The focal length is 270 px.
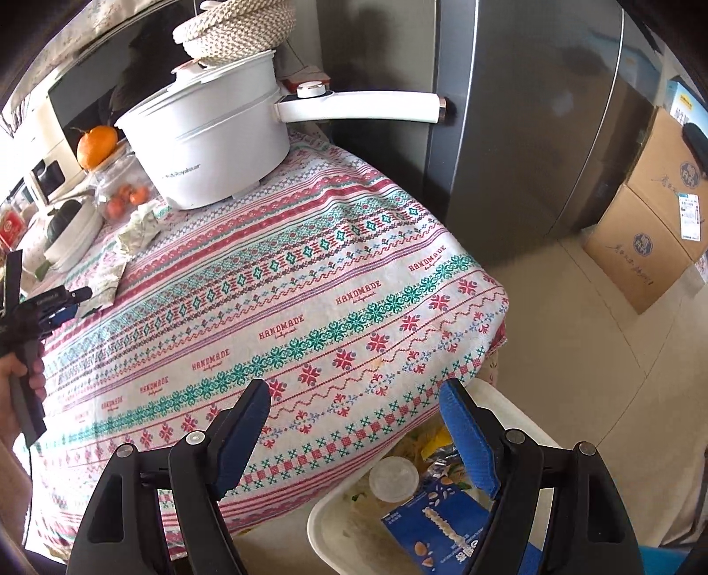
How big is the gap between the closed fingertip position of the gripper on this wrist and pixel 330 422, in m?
0.06

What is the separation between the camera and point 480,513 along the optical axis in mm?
195

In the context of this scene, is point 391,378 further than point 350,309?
No

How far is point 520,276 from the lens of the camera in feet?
1.97

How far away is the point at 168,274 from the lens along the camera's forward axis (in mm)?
259

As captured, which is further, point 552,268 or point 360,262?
point 552,268

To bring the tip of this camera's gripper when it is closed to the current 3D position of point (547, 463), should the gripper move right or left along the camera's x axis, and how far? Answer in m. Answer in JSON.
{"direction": "right", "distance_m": 0.058}

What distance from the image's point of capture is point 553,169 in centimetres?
36.1

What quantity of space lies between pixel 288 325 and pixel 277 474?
0.12 metres

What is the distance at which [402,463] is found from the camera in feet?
0.78

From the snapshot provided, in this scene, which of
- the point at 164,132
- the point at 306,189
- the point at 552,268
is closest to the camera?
the point at 164,132

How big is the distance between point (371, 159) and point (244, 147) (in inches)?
13.78

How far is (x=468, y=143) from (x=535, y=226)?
0.36 metres

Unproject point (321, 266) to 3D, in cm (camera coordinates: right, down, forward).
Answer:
(-3.2, -4.1, 24.5)

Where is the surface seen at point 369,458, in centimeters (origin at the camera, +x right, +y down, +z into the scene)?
(1.0, 10.5, 17.4)

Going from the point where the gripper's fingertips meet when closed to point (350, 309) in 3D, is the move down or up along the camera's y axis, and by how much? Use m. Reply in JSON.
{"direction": "up", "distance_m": 0.037}

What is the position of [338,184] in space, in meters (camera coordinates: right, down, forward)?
(-0.021, -0.154, 0.304)

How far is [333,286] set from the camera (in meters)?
0.23

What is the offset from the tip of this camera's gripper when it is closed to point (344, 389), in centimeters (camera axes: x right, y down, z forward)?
(-0.9, 1.8, 5.6)

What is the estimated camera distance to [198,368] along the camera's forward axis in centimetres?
20.2

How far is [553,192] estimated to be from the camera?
425mm

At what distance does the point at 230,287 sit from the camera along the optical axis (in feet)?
0.79

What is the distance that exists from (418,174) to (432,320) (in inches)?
12.30

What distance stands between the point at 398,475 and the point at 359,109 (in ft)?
1.31

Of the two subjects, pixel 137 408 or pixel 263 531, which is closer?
pixel 137 408

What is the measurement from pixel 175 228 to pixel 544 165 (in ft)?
1.96

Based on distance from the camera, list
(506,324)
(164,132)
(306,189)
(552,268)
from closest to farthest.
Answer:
1. (164,132)
2. (306,189)
3. (506,324)
4. (552,268)
